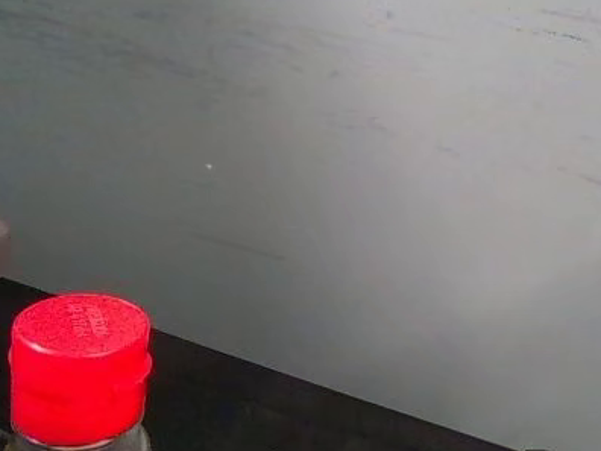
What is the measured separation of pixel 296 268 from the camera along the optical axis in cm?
72.8

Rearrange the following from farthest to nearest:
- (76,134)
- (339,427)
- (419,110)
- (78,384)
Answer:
(76,134) > (419,110) > (339,427) > (78,384)

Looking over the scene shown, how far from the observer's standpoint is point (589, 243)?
60.2 cm

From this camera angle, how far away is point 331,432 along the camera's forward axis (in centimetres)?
36.4

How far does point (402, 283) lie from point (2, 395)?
0.440 m

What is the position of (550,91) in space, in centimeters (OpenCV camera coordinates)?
(24.9, -13.4, 57.9)

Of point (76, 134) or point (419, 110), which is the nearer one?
point (419, 110)

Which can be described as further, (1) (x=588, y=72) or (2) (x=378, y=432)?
(1) (x=588, y=72)

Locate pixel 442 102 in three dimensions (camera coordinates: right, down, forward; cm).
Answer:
(14.9, -12.9, 61.9)

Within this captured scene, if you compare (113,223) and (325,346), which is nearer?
(325,346)

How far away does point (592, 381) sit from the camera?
63.9 centimetres

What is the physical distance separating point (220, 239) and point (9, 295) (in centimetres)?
31.8

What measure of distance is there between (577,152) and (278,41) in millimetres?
337

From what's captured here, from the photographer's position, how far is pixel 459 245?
65.2 centimetres

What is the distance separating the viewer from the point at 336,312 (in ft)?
2.381

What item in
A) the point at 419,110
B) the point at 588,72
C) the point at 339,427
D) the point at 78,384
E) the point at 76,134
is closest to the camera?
the point at 78,384

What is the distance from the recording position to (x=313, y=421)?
37.1cm

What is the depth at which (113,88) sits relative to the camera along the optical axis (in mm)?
747

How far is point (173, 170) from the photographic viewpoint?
74.9cm

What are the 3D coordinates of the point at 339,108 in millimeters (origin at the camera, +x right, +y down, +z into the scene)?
(43, -127, 658)

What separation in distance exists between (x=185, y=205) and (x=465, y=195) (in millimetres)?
340

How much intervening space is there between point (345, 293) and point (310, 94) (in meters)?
0.234

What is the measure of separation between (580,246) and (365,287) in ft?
0.807
